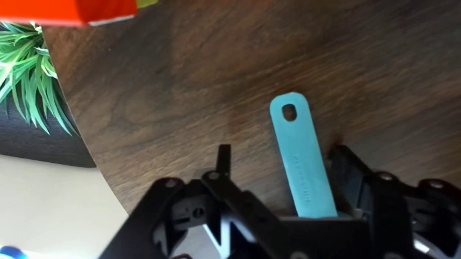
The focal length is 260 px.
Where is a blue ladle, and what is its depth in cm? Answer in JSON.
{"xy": [304, 158], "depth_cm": 15.7}
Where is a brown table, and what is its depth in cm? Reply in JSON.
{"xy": [173, 108], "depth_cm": 17.2}
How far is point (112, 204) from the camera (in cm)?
82.4
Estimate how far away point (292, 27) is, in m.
0.138
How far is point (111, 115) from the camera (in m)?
0.183
